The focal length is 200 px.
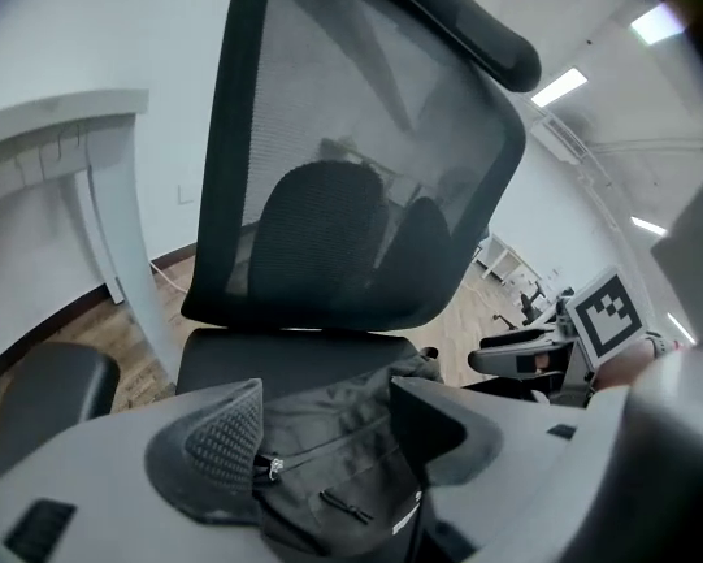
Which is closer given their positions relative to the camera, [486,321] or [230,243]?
[230,243]

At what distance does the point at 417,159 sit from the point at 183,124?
0.893 meters

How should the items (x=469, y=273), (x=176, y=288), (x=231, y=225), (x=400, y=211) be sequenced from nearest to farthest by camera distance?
(x=231, y=225), (x=400, y=211), (x=176, y=288), (x=469, y=273)

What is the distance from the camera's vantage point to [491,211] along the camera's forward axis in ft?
1.068

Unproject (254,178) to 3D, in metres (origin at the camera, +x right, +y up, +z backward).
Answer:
(-0.095, 0.104, -0.168)

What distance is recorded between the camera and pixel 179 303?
2.218ft

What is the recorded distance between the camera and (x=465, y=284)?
239.6cm

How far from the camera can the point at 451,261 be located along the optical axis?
0.351 m

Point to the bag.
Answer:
[333, 484]

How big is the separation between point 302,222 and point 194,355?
0.255m

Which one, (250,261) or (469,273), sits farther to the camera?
(469,273)

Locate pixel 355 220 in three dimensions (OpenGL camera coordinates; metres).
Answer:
(0.006, 0.077, -0.243)

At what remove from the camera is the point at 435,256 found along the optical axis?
33.0 centimetres

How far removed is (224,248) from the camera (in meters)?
0.196

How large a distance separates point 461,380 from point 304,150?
4.741 ft

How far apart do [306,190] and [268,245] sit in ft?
0.251

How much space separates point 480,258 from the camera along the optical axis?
353.5 cm

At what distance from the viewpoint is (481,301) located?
7.335ft
